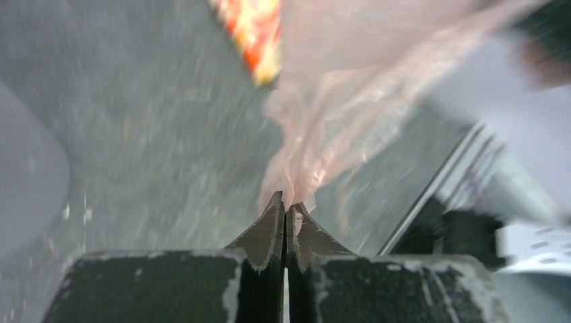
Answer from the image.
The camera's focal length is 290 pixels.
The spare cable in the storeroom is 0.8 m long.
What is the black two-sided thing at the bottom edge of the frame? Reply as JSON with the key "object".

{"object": "gripper"}

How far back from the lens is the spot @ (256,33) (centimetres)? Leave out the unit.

47

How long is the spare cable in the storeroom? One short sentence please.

The spare cable is 0.8 m long.

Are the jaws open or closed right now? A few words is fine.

Closed, pinching thin material

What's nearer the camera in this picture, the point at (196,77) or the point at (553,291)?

point at (196,77)

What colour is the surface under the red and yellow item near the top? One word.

Grey

